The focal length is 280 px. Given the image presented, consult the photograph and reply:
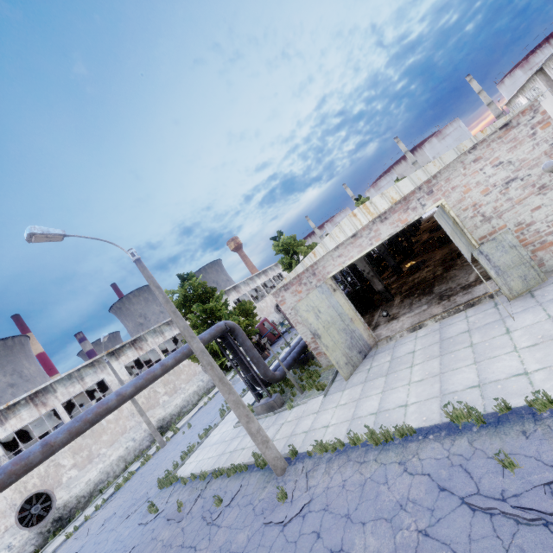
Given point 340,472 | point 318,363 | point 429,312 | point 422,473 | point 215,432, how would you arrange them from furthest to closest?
point 215,432, point 318,363, point 429,312, point 340,472, point 422,473

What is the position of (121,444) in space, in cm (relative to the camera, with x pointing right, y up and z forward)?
(-1390, -1506, 2478)

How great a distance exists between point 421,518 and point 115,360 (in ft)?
98.4

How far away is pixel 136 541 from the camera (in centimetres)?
1128

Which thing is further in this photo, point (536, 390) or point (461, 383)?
point (461, 383)

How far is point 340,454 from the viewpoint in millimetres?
7996

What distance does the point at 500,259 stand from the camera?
8.98m

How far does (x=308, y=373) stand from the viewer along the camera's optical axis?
1505cm

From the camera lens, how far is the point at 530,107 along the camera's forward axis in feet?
27.9

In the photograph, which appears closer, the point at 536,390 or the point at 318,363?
the point at 536,390

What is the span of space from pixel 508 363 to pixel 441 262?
1297 cm

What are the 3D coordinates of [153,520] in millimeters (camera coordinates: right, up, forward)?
(-5323, -10552, 11953)

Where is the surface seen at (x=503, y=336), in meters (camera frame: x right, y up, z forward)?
(6.55, -1.73, 7.98)

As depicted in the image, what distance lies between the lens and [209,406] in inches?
1012

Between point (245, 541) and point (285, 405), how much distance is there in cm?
677

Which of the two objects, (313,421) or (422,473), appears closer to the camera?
(422,473)

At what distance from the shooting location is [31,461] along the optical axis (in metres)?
7.58

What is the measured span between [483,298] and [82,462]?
30.2m

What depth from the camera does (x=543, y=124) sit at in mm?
8500

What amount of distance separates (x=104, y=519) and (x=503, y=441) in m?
20.9

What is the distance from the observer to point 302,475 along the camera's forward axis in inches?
317

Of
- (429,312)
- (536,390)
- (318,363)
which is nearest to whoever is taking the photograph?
(536,390)

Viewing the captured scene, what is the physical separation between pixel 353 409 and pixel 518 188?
30.4 feet
